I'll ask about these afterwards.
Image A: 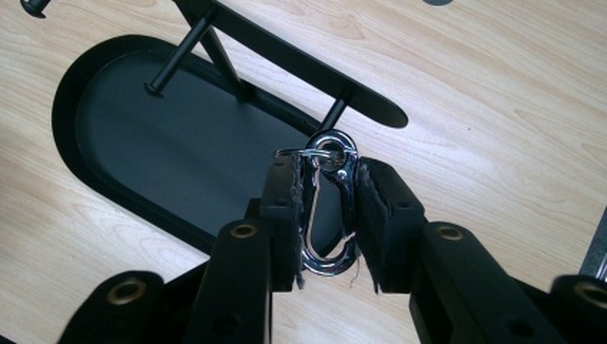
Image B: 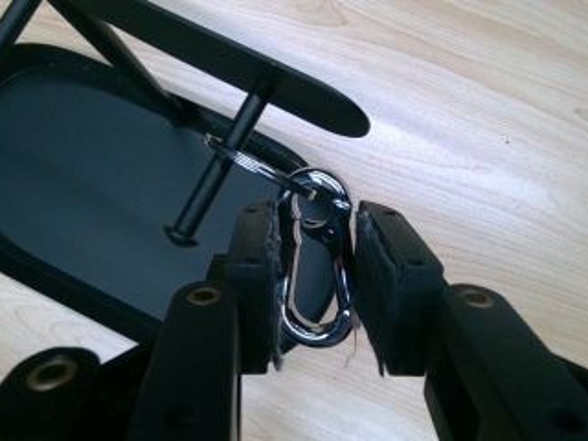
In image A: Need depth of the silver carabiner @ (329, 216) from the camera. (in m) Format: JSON {"result_m": 0.304}
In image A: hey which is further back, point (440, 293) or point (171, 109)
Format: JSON {"result": "point (171, 109)"}
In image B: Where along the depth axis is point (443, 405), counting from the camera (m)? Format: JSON {"result_m": 0.070}
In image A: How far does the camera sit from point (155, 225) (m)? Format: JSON {"result_m": 0.302}
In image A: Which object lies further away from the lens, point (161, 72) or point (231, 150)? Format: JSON {"result": "point (231, 150)"}
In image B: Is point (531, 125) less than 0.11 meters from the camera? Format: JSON {"result": false}
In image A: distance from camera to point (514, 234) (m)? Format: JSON {"result_m": 0.305}
